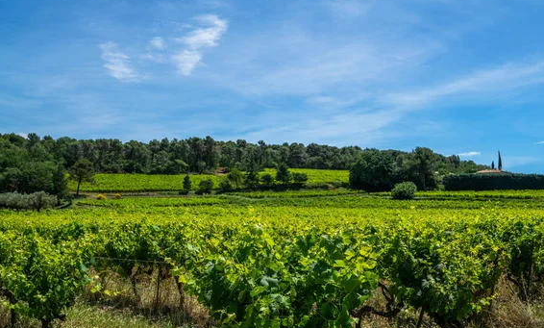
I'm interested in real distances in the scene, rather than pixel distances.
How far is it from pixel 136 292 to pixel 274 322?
5.78 m

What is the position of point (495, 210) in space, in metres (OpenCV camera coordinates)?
(6.09, 1.26, 10.63)

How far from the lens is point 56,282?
6.16 m

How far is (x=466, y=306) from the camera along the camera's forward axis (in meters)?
5.35

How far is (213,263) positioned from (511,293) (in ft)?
22.1

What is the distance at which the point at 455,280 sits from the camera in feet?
17.2

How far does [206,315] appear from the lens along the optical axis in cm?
721

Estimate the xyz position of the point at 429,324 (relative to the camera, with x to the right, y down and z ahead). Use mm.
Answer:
(2642, 2700, 6535)

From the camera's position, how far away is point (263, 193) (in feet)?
224

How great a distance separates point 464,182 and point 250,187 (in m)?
39.4

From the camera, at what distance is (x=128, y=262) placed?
8957 mm

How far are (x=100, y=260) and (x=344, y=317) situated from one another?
8.02m

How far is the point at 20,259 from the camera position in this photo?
6626mm

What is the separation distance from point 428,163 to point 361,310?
7075 cm

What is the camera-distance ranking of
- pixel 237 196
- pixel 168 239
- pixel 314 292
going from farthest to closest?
pixel 237 196
pixel 168 239
pixel 314 292

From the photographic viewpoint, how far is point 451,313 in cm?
545

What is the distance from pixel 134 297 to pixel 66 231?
533 cm

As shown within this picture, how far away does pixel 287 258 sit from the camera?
4.50 metres

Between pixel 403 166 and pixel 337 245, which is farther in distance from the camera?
pixel 403 166

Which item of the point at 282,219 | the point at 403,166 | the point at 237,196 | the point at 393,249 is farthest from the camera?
the point at 403,166

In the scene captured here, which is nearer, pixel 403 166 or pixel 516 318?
pixel 516 318

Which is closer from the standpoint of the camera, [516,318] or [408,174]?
[516,318]

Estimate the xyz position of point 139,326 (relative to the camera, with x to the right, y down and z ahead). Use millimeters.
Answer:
(-2229, 2741, 6554)
